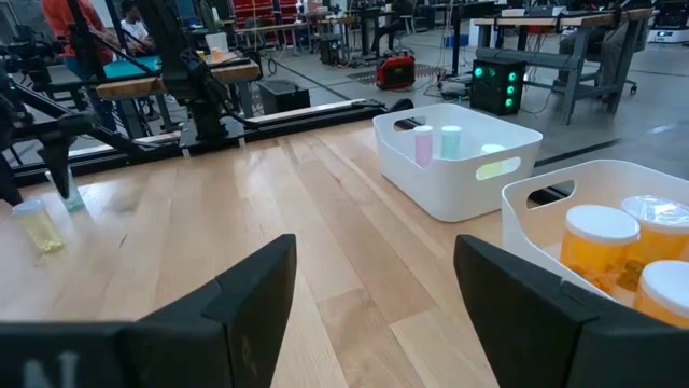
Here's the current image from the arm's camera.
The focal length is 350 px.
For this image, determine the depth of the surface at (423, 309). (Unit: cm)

29.2 centimetres

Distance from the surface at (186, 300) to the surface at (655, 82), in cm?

459.7 centimetres

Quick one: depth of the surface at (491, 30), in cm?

294.7 centimetres

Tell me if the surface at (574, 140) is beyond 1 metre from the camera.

yep

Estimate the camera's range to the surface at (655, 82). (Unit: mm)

3337 millimetres

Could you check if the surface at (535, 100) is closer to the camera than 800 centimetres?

yep

